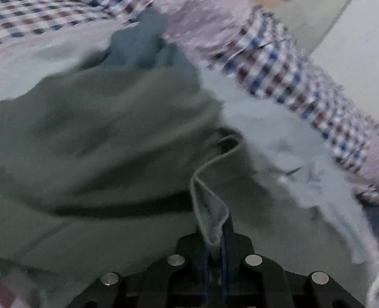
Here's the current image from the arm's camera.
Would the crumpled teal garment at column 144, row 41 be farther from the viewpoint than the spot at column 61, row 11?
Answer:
no
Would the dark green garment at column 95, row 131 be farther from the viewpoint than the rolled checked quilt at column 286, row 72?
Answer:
no
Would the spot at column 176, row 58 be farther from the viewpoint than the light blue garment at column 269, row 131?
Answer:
no
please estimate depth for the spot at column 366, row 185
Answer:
That's 0.657 meters.
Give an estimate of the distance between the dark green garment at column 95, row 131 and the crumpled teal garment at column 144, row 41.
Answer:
That's roughly 0.074 meters.
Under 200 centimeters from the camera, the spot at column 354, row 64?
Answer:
yes
